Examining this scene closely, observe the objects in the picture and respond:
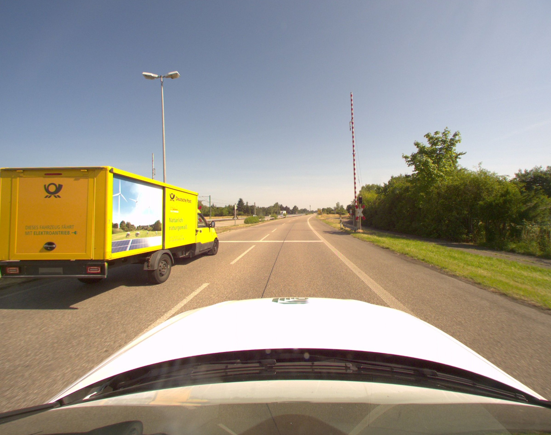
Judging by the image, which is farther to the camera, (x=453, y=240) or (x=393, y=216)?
(x=393, y=216)

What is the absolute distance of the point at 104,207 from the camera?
367 centimetres

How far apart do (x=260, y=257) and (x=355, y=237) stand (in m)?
8.00

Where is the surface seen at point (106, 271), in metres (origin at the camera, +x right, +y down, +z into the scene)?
(-2.80, 0.88, 3.89)

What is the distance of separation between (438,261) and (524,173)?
54.5 meters

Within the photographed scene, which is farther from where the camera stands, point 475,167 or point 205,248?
point 475,167

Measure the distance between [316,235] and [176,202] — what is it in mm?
11038

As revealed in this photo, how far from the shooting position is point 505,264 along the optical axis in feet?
22.2

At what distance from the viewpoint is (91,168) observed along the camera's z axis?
11.0 ft

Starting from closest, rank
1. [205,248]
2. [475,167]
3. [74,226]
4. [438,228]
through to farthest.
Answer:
[74,226] → [205,248] → [475,167] → [438,228]

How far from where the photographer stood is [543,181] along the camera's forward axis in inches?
1452

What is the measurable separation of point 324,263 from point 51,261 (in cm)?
576

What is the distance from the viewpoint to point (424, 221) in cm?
1662

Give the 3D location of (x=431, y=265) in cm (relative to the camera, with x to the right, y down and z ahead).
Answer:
(442, 135, 608)

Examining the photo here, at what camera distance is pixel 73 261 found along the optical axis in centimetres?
317

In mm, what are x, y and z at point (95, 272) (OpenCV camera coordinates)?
(-2972, 900, 3901)

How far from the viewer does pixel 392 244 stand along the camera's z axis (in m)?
9.82

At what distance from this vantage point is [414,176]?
61.5 ft

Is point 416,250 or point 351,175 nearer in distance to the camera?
point 416,250

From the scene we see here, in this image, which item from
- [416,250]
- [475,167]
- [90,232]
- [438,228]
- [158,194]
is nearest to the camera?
[90,232]

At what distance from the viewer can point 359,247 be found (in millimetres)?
9811

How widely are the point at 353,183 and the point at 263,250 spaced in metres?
12.7

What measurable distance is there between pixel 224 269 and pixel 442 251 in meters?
9.26
